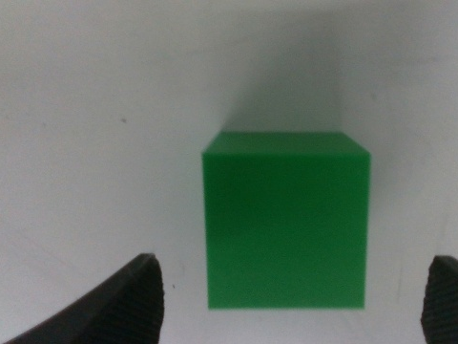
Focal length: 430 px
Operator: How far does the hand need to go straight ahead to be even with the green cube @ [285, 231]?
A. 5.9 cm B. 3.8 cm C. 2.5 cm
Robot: C. 2.5 cm
